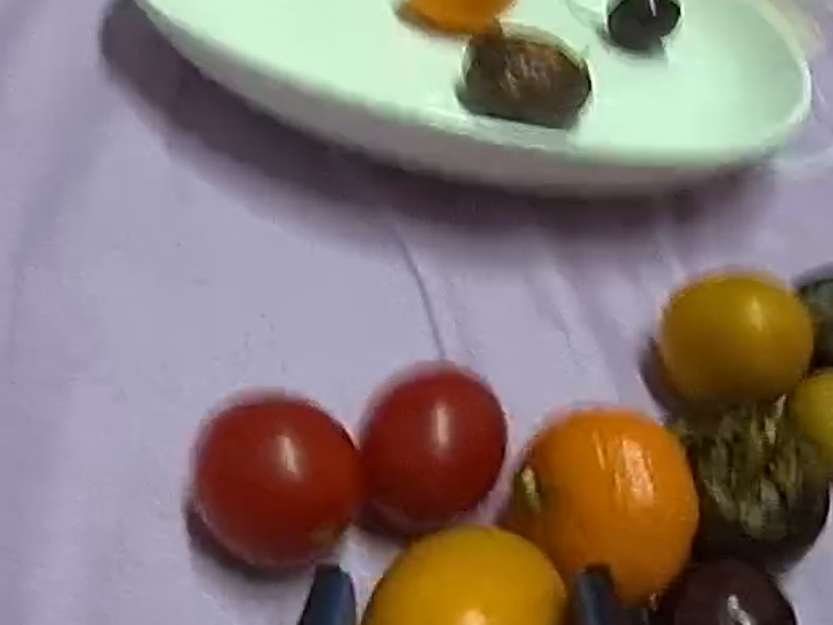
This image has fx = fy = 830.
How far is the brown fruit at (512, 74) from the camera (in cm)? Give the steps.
True span ≈ 4.0 cm
Edge pixels: (463, 63), (591, 93)
Apparent span = √((591 − 463)² + (93 − 63)²) = 131 px
Depth = focal length × true span ÷ apparent span = 830 × 4.0 ÷ 131 = 25.3 cm
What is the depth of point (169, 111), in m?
0.227
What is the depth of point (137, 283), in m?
0.183
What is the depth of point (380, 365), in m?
0.184
